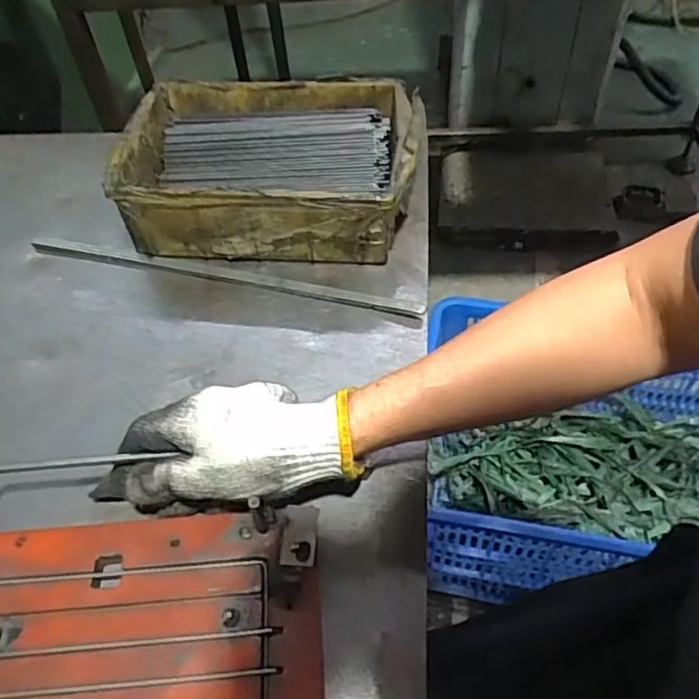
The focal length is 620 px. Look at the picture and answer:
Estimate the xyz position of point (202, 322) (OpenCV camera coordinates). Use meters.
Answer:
(-0.118, -0.022, 0.498)

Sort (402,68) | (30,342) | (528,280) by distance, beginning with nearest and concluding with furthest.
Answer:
(30,342)
(528,280)
(402,68)

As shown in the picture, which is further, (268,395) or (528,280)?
(528,280)

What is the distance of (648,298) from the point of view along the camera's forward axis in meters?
0.34

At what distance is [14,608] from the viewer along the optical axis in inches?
13.82

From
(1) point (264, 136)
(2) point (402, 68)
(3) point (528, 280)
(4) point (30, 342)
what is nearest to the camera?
(4) point (30, 342)

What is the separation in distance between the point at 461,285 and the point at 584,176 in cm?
46.0

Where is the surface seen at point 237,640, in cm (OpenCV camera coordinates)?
(-6.1, 15.9, 33.7)

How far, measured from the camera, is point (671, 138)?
5.141 ft

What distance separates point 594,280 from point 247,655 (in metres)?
0.28

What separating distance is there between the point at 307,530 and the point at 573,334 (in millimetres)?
189

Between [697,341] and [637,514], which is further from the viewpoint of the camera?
[637,514]

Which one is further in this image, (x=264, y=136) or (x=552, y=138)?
(x=552, y=138)

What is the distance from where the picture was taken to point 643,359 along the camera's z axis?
1.161ft

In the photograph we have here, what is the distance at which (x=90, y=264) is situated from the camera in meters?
0.54

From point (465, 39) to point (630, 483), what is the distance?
1021 millimetres

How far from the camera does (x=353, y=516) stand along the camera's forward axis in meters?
0.39

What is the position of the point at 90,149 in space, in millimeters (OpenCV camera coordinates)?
(-285, -220, 679)

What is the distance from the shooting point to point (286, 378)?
0.46m

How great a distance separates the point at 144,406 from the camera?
1.456 feet

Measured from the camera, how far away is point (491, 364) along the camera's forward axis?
0.35m

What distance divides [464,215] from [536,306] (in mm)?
1227

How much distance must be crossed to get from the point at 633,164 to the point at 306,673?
161.7 cm
